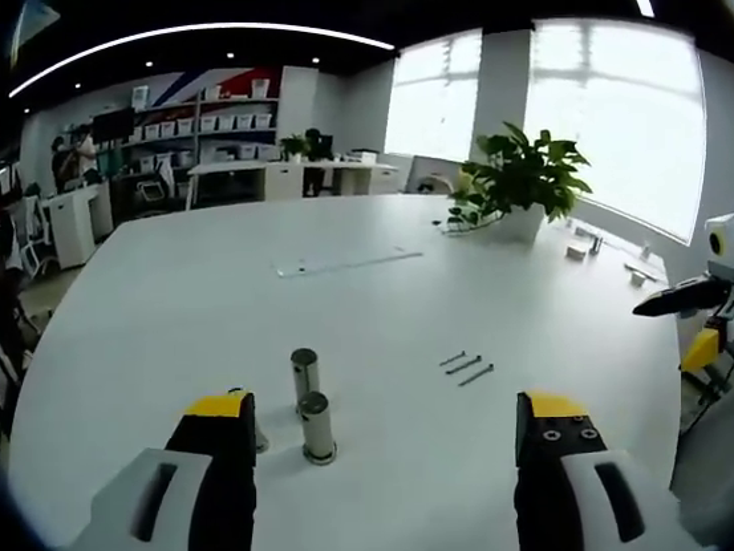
how far away is the surface at (194, 162) from the surface at (524, 171)
A: 2989 millimetres
B: 4928 millimetres
Answer: B: 4928 millimetres
What's the distance to the surface at (447, 493) from the camera position?
A: 95 millimetres
B: 153 millimetres
Answer: B: 153 millimetres
What's the depth to the surface at (447, 177)?
A: 2065 millimetres
B: 2927 millimetres
Answer: A: 2065 millimetres
farther from camera: the surface at (194, 162) or the surface at (462, 271)?
A: the surface at (194, 162)
B: the surface at (462, 271)
Answer: A: the surface at (194, 162)
